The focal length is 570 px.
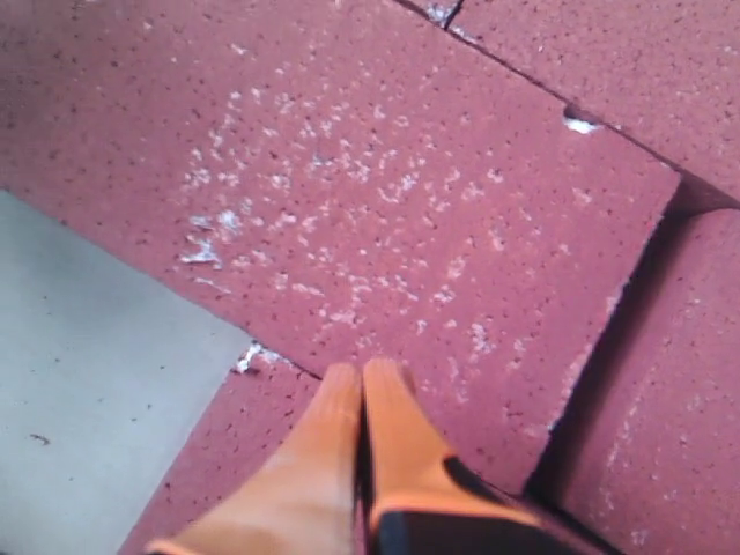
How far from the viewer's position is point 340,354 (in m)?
0.179

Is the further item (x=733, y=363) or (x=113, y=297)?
(x=113, y=297)

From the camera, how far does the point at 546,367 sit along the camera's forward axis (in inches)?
7.14

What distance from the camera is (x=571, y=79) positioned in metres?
0.193

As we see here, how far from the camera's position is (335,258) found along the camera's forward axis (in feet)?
0.599

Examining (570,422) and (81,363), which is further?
(81,363)

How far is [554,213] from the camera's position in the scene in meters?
0.187

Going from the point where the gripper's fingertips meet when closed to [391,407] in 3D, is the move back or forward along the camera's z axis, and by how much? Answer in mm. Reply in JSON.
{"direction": "back", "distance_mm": 26}

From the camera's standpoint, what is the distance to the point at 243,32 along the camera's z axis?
0.622 feet

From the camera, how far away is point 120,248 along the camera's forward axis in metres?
0.180

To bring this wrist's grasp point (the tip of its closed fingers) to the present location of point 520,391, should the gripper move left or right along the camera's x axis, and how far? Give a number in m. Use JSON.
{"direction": "right", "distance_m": 0.048}

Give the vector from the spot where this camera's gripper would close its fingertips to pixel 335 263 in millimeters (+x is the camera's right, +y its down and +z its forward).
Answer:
(-10, -29, 62)

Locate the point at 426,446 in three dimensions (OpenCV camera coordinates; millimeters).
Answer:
(8, 28, 83)

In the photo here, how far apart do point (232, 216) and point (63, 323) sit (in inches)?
3.71

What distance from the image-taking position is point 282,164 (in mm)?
185

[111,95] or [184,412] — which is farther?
[184,412]

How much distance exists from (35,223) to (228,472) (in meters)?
0.130

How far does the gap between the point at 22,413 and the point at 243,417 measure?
10.4 centimetres

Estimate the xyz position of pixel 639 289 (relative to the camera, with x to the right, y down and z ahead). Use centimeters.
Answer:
(8.8, 1.2, 18.7)

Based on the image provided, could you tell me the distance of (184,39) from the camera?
0.189 meters

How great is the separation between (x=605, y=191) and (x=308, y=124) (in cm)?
10.0

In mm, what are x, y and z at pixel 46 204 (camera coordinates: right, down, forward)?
(-101, -16, 180)

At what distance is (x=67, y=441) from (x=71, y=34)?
0.148m

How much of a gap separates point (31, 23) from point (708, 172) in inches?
8.95

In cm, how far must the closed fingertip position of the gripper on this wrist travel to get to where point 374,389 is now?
2.1
